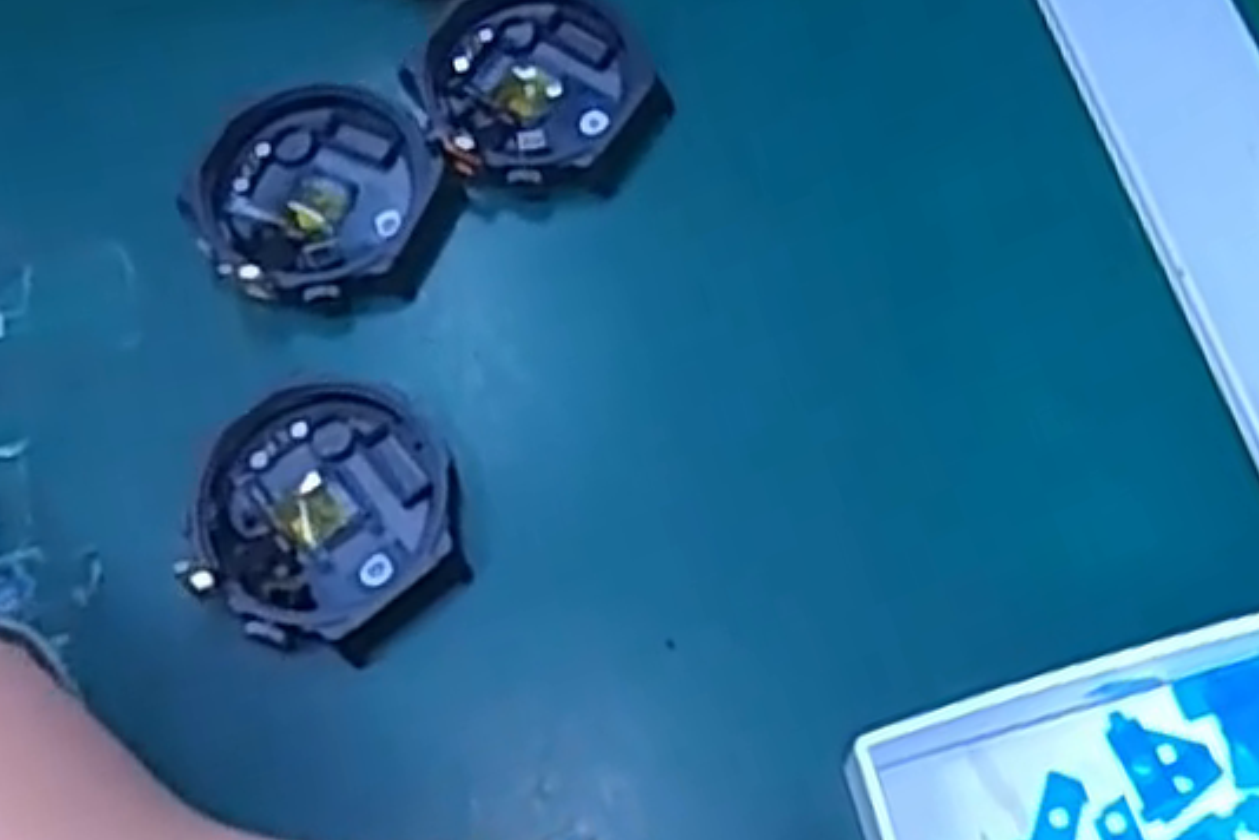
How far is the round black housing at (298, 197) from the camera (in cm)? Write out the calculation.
Opposite edges: (185, 195), (437, 195)
Real span ≈ 5.4 cm
Span in pixels = 437 - 185 = 252 px
Focal length ≈ 1560 px
Depth = focal length × real span / span in pixels = 1560 × 5.4 / 252 = 33.4 cm
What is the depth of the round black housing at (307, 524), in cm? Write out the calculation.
Opposite edges: (179, 571), (470, 571)
Real span ≈ 5.6 cm
Span in pixels = 470 - 179 = 291 px
Depth = focal length × real span / span in pixels = 1560 × 5.6 / 291 = 30.0 cm
